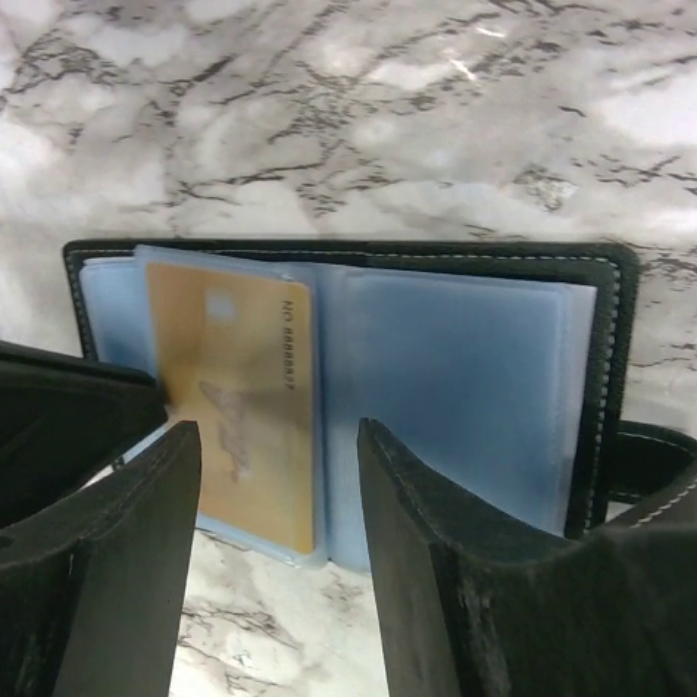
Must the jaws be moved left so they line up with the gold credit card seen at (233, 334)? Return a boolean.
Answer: True
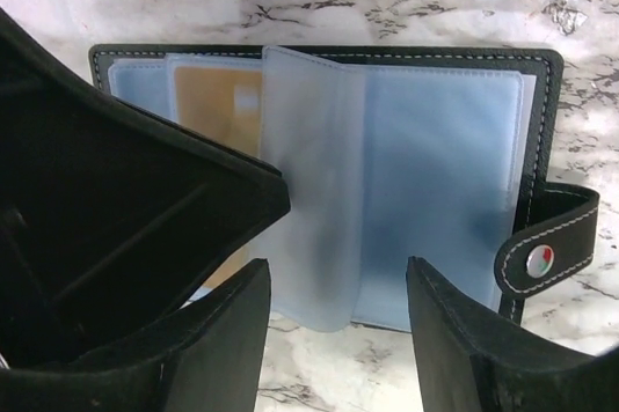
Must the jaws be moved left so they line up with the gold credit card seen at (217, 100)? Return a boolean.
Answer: True
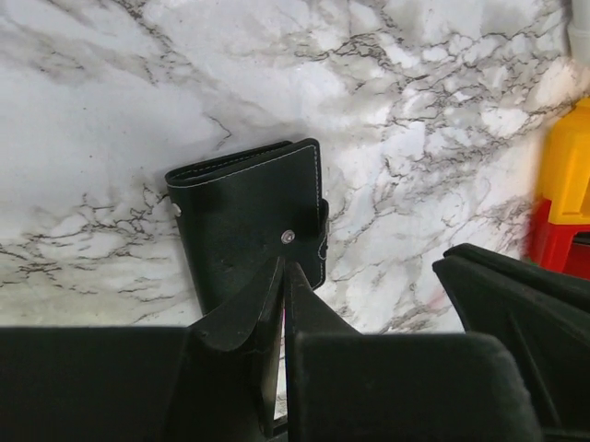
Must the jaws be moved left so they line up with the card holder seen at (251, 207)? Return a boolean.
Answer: True
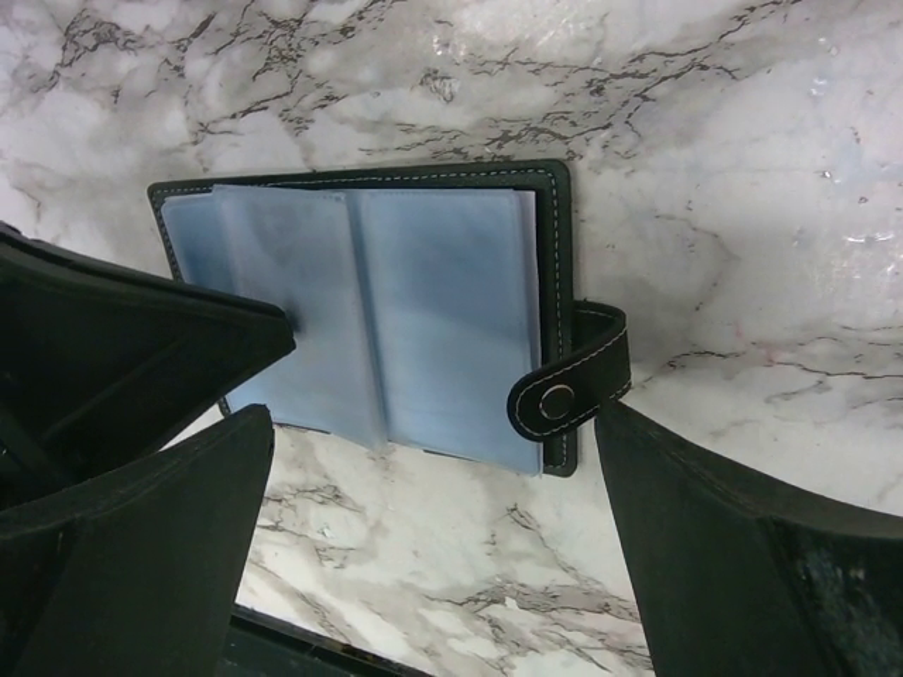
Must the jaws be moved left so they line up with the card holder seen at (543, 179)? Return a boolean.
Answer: False
